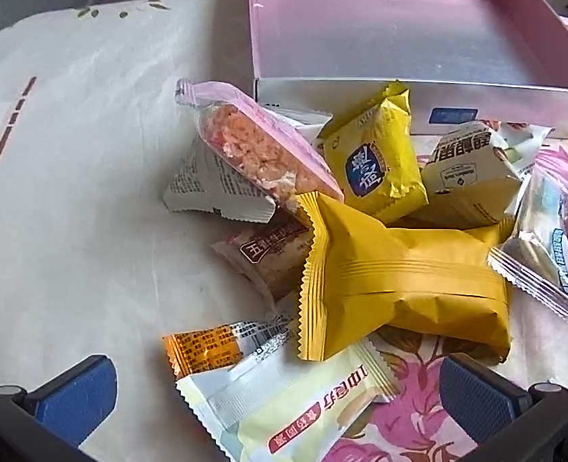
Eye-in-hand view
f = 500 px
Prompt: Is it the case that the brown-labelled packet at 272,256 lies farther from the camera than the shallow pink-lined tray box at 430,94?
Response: No

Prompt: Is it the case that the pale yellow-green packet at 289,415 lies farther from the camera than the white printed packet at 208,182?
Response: No

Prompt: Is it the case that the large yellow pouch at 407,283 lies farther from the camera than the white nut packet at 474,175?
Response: No

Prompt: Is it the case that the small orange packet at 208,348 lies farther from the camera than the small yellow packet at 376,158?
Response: No

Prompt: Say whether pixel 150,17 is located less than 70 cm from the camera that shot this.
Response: Yes

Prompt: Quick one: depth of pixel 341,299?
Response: 20.1 cm

